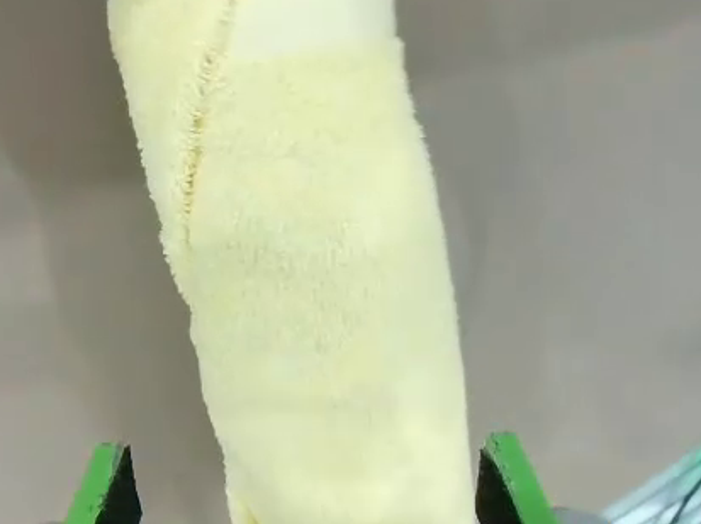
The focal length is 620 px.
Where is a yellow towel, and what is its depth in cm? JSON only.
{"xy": [299, 306], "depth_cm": 14.6}
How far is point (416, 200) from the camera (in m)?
0.149
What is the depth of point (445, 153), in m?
0.217
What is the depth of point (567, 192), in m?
0.233
